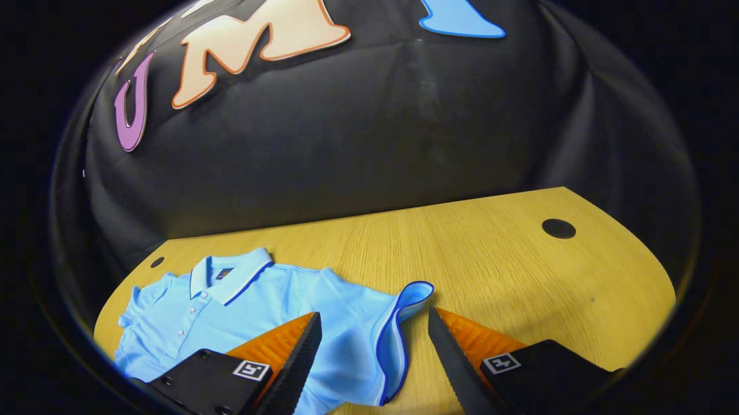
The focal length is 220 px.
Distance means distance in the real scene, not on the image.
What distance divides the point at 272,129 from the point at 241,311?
1.059 feet

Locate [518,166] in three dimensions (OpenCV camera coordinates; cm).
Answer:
(30.6, -10.0, 36.5)

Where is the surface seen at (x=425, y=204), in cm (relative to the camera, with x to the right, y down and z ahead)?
(10.9, -0.8, 41.3)

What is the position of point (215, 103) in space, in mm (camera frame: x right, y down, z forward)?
(-290, -229, 285)

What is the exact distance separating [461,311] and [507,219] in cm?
20.9

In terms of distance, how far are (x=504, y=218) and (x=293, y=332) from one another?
0.341 meters

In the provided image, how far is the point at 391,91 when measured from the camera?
0.301m

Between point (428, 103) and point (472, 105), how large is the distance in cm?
8.1

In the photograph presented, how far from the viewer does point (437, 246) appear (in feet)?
0.903

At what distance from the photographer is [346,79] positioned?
0.289 metres

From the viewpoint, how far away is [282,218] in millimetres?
422

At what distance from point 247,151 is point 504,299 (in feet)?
1.504

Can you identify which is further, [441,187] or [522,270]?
[441,187]

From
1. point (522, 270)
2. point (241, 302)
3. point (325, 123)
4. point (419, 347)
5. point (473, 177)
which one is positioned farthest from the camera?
point (473, 177)

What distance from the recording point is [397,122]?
328mm

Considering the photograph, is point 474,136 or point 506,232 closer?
point 506,232

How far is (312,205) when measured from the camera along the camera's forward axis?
0.407 metres

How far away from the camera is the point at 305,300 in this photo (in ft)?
0.719

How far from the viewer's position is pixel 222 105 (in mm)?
289

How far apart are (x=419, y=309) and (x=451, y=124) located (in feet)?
1.055

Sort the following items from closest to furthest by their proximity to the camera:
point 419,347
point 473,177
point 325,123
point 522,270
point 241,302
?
point 419,347
point 522,270
point 241,302
point 325,123
point 473,177

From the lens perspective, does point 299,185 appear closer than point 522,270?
No

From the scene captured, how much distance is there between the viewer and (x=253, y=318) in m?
0.195
